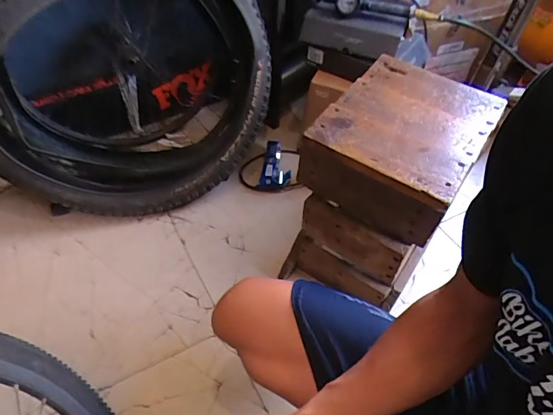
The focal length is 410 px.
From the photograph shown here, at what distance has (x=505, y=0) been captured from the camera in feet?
4.240

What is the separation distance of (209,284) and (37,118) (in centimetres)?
59.6

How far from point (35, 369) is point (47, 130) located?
26.08 inches

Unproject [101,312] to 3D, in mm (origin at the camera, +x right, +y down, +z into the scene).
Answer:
(-376, 225, 889)

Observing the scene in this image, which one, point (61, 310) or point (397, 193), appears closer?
point (397, 193)

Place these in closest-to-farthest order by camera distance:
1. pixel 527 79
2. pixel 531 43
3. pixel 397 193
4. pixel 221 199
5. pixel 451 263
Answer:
pixel 397 193 → pixel 451 263 → pixel 221 199 → pixel 531 43 → pixel 527 79

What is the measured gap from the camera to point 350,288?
0.890m

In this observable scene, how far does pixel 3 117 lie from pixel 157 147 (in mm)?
414

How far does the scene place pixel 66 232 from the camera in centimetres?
102.6

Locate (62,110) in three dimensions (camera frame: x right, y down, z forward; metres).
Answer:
(-0.568, -0.256, 1.098)

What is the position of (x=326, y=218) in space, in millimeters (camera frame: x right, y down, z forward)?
(96, 22, 794)

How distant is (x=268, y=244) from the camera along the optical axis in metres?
1.026

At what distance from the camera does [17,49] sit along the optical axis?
41.33 inches

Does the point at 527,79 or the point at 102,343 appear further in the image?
the point at 527,79

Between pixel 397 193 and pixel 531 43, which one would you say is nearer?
pixel 397 193

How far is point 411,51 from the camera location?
3.545ft

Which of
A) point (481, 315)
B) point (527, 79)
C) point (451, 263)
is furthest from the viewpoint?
point (527, 79)

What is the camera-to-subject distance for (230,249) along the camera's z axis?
3.338ft

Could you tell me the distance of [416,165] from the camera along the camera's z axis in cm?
63.9

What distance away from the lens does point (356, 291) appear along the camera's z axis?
882mm

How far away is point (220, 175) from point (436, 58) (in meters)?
0.826

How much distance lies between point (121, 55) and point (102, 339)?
666 mm

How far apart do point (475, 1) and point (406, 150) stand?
34.24 inches
